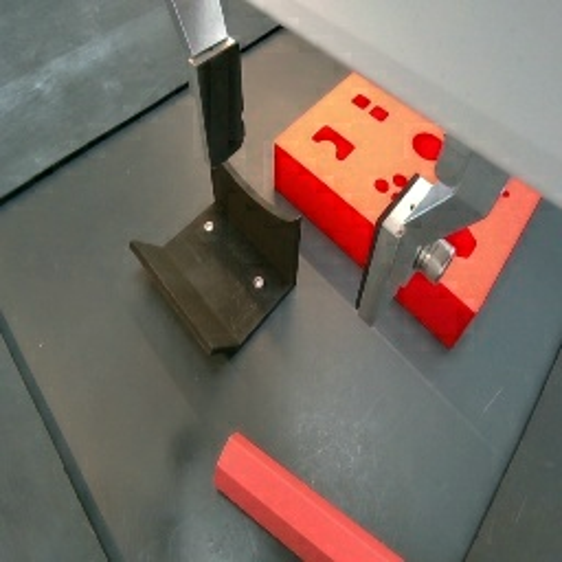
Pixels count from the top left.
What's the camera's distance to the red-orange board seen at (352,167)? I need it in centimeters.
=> 34.6cm.
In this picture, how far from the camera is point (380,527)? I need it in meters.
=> 0.251m or so.
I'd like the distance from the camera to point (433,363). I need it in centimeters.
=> I'd say 30.8cm.
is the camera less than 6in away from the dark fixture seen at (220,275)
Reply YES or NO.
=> NO
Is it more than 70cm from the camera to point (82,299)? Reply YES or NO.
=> NO
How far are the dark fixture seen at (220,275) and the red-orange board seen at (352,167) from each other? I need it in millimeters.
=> That's roughly 155mm.
